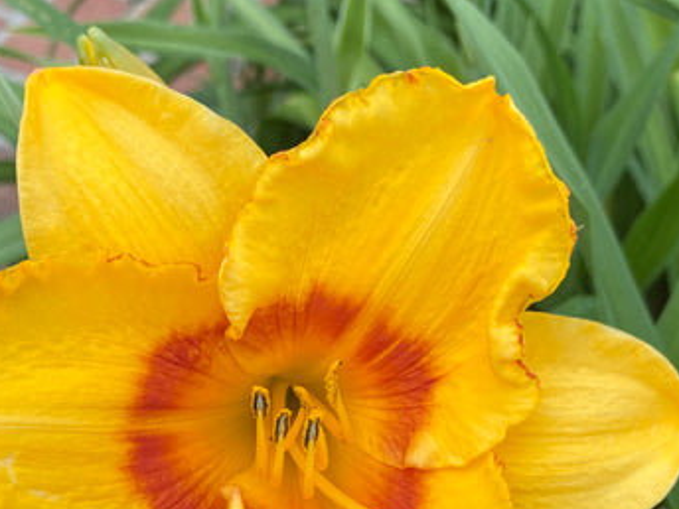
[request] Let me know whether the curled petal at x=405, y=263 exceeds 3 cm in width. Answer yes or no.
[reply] Yes
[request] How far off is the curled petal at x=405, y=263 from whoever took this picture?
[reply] About 32.0 cm
